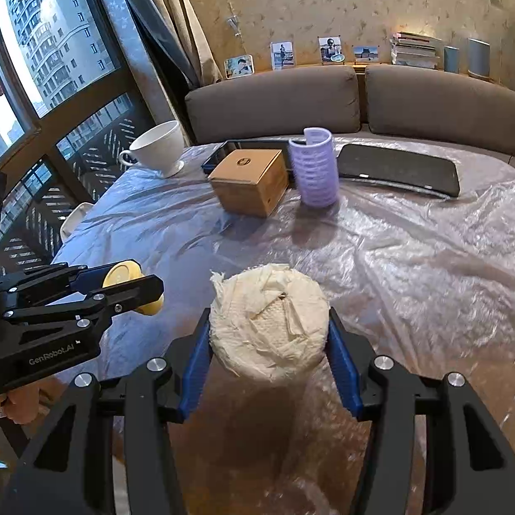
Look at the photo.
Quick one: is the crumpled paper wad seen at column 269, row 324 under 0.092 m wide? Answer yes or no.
yes

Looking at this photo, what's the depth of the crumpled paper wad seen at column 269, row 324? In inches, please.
3.9 in

